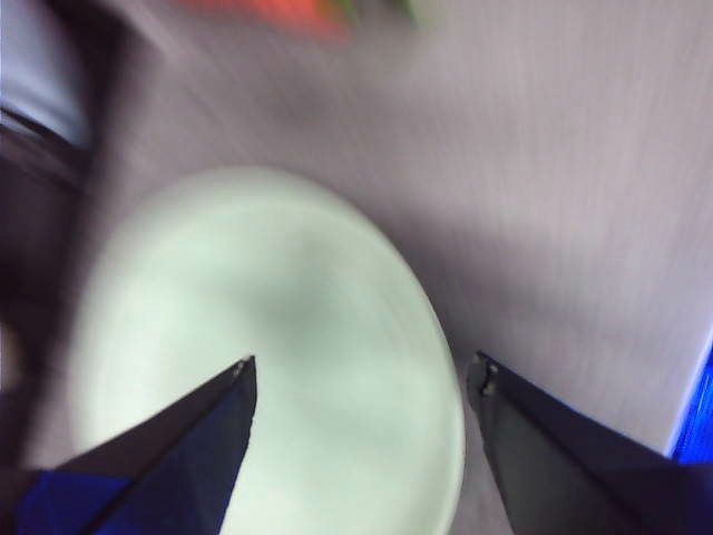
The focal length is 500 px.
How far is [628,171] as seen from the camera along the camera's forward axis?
0.192 metres

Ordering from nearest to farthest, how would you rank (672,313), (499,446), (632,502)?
(632,502)
(499,446)
(672,313)

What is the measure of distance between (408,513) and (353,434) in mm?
39

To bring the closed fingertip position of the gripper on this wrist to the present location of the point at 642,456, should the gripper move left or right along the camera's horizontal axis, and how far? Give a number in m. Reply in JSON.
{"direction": "right", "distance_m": 0.037}

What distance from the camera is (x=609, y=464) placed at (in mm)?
67

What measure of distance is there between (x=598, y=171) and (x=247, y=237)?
0.510 feet

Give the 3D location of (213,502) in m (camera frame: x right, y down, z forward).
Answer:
(-0.019, 0.029, 0.063)

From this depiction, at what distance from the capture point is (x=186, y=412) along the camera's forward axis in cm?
8.4

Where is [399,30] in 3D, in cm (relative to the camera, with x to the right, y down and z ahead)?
(1.5, -10.6, 22.7)

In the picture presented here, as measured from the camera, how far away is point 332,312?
23.0cm

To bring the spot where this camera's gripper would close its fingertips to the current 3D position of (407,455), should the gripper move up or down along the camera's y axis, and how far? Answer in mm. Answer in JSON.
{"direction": "down", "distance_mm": 53}

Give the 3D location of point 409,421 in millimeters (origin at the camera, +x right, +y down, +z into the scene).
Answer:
(19, 65, 214)

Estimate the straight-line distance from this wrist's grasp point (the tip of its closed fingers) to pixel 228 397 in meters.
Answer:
0.046

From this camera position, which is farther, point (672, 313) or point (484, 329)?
point (484, 329)

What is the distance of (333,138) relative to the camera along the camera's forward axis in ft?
0.793

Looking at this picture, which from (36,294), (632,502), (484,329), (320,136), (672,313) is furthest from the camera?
(36,294)

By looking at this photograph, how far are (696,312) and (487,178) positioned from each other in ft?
0.301

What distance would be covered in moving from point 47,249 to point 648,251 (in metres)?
0.308

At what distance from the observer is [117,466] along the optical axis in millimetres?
65

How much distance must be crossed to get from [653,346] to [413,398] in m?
0.093

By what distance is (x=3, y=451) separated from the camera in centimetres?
30.5

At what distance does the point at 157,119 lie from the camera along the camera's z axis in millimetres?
284

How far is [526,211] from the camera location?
20.7 centimetres

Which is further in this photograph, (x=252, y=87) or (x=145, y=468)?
(x=252, y=87)

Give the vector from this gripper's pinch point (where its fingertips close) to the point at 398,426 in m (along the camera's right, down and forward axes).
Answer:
(0.014, 0.041, 0.084)

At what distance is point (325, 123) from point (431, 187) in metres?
0.063
